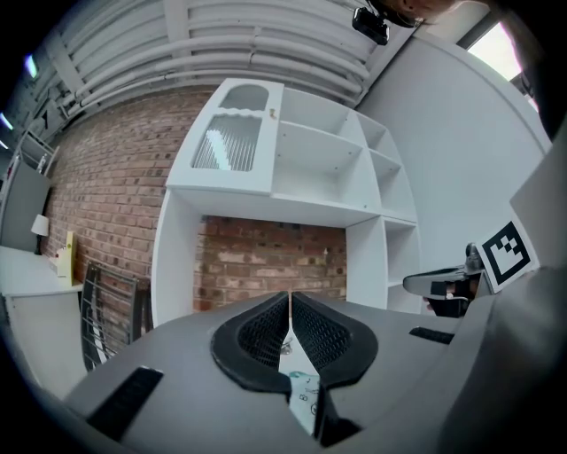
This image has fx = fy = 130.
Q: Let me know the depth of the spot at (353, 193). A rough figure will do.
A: ~0.58m.
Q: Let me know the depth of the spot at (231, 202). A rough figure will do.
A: ~0.40m.
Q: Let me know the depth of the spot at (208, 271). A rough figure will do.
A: ~0.54m.
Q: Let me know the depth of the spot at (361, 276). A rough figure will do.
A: ~0.51m.
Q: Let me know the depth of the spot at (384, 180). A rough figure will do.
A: ~0.69m.
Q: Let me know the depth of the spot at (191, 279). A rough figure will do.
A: ~0.45m.
